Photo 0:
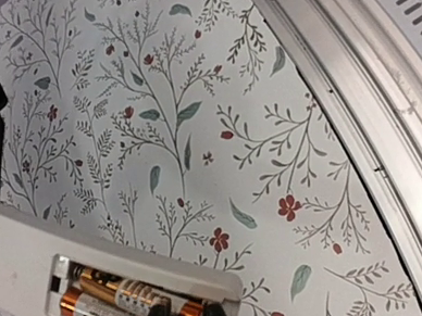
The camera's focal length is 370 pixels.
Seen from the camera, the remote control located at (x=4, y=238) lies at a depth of 114mm.
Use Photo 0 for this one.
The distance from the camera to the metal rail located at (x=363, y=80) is 267mm.
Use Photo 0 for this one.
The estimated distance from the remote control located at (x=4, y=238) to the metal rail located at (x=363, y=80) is 259mm.
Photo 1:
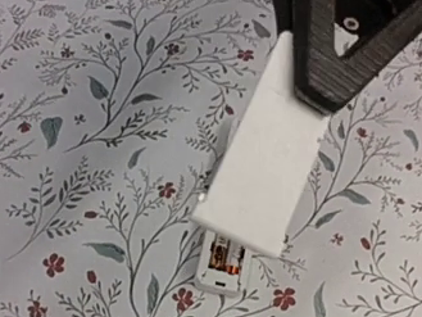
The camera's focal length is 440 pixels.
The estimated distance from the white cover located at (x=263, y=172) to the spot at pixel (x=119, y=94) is 300mm.
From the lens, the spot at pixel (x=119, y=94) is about 391mm away.
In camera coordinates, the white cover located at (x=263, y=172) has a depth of 114mm.
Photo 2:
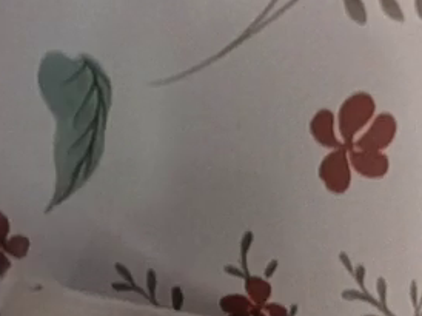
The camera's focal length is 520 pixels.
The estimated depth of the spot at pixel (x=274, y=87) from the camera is 89mm.
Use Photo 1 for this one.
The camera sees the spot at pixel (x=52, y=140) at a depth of 353mm.
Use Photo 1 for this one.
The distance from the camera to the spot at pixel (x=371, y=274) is 326mm.
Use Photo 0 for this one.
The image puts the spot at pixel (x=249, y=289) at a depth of 284mm.
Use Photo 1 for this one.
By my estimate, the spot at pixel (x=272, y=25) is 480mm from the camera.
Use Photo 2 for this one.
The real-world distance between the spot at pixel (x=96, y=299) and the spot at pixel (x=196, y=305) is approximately 19mm.
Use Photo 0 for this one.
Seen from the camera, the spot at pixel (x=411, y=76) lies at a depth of 250mm.
